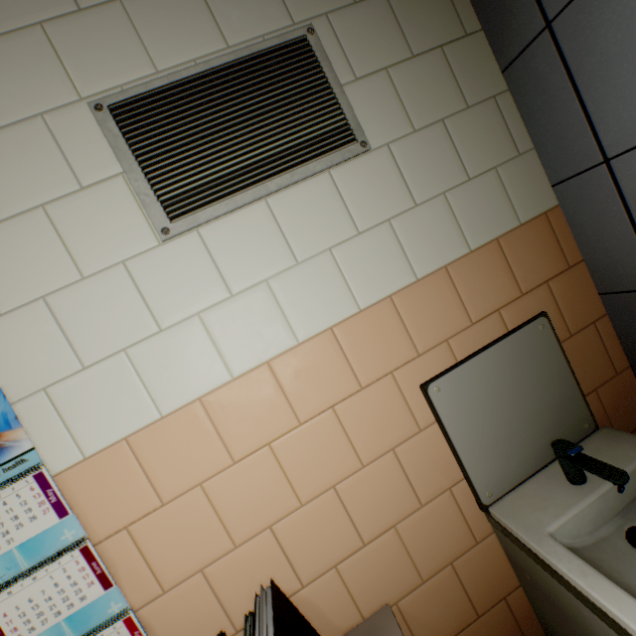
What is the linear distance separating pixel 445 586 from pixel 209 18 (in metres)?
2.18

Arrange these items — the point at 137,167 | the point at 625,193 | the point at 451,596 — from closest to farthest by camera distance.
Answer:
the point at 137,167, the point at 625,193, the point at 451,596

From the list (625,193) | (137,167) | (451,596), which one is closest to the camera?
(137,167)

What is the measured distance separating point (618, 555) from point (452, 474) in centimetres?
48

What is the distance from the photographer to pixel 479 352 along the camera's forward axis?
3.98ft

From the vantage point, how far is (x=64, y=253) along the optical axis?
38.5 inches

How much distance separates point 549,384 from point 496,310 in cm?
37

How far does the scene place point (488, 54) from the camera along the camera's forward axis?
49.2 inches

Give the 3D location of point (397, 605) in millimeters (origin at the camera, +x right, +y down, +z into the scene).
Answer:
(288, 1048, 1158)

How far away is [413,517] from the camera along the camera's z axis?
1.17 meters

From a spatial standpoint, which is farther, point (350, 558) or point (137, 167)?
point (350, 558)

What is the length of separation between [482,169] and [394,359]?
0.82 meters

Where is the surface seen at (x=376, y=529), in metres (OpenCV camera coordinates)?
(0.21, 0.76, 1.15)

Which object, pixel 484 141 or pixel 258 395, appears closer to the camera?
pixel 258 395

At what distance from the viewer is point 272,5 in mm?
1102

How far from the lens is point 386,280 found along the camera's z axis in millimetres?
1164

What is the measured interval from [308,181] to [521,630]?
1903mm

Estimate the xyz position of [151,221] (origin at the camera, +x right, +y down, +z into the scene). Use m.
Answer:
(-0.53, -0.31, 1.01)

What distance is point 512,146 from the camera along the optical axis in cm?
126

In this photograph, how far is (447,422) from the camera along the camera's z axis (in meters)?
1.19

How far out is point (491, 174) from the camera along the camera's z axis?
4.09 feet

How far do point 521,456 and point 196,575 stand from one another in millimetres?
1244
